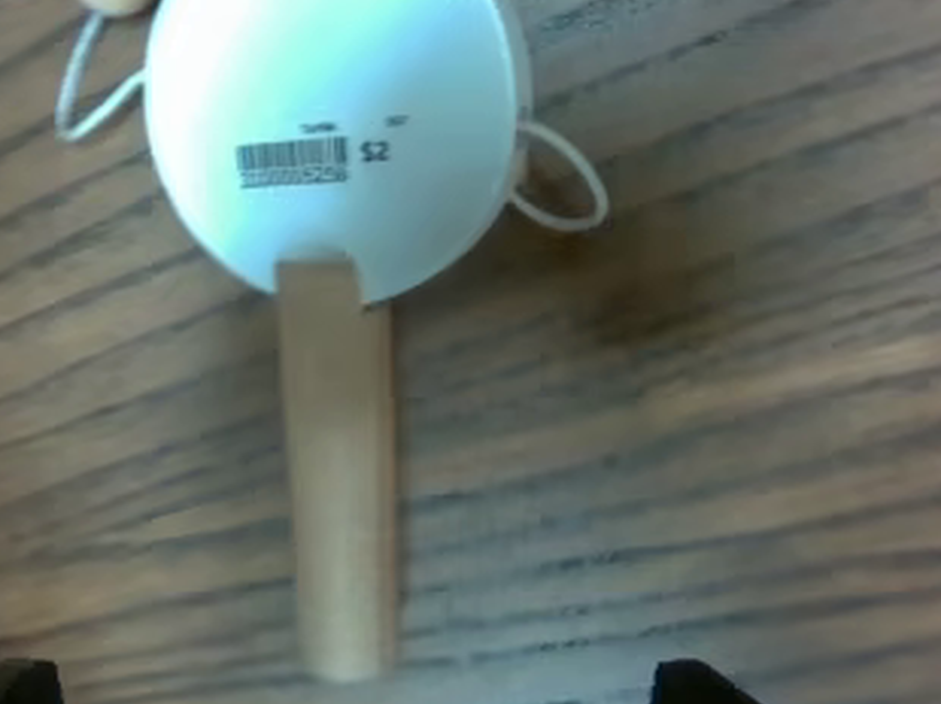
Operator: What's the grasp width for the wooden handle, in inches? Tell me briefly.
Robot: A grasp on the wooden handle requires a jaw opening of about 0.5 inches.
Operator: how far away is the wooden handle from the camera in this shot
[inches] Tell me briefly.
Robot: In camera coordinates, the wooden handle has a depth of 5.0 inches.
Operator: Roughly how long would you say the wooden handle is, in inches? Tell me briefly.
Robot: The estimate for the length of the wooden handle is 2.3 inches.
